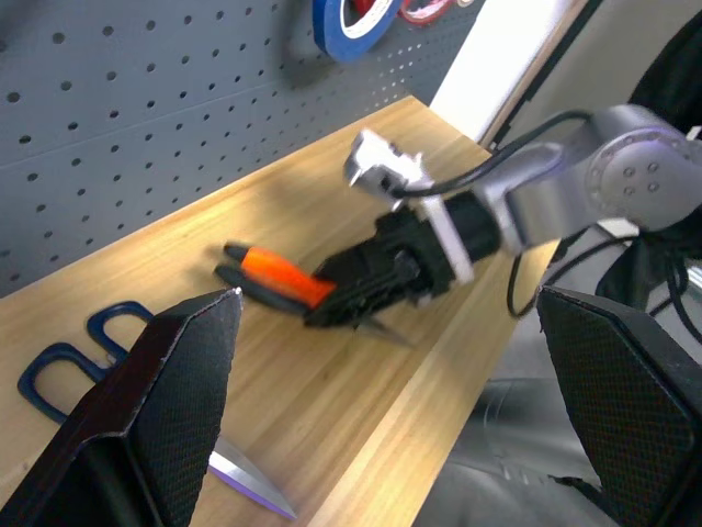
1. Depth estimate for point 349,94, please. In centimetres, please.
Roughly 48.0 centimetres.
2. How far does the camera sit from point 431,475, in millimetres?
Roughly 306 millimetres.
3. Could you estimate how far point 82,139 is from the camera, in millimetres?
Roughly 253 millimetres.
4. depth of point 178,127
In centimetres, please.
Roughly 30.8 centimetres.
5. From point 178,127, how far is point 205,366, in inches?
Roughly 10.8 inches.
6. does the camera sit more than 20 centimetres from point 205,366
No.
